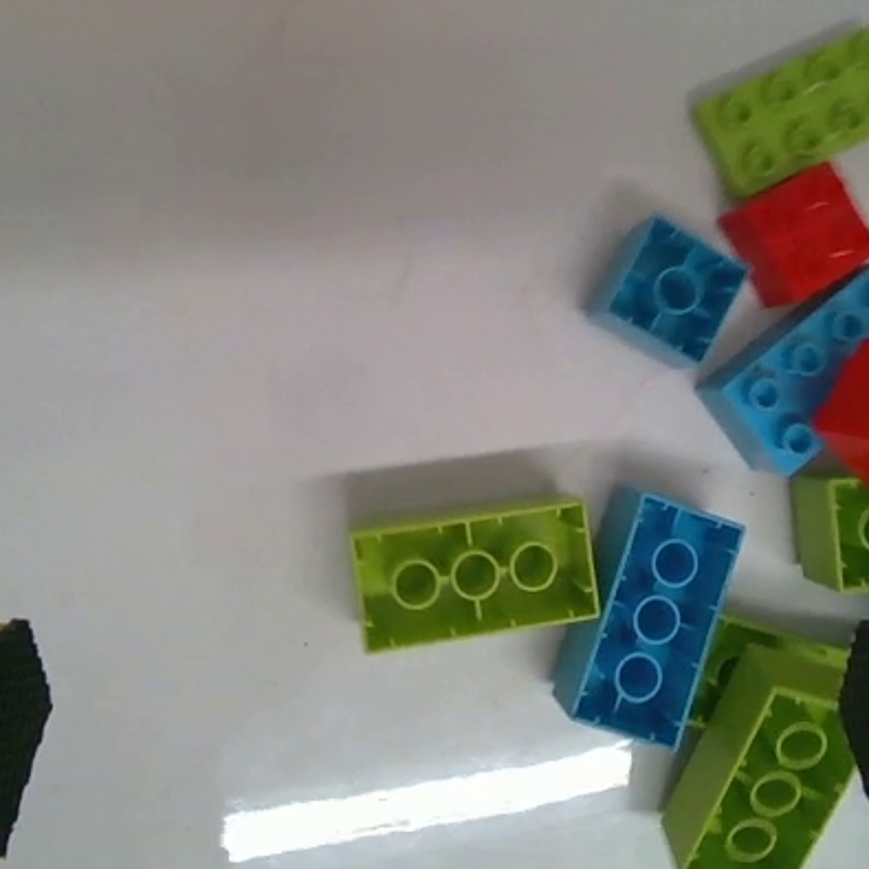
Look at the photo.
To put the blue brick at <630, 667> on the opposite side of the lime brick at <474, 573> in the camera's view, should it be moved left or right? left
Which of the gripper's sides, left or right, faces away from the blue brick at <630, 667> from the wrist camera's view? left
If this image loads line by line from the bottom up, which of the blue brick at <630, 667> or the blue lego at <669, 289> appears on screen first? the blue brick
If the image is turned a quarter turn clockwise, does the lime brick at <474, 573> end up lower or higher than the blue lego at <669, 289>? higher
